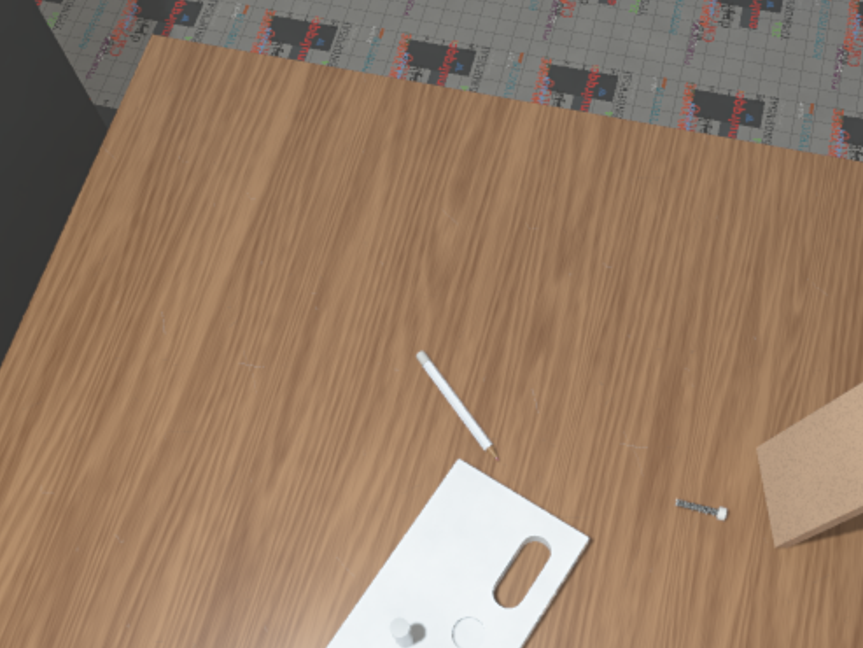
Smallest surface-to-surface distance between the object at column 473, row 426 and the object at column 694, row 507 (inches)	5.2
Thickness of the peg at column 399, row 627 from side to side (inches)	0.5
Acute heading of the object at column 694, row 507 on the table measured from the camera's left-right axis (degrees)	17
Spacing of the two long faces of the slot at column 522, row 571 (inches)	0.9
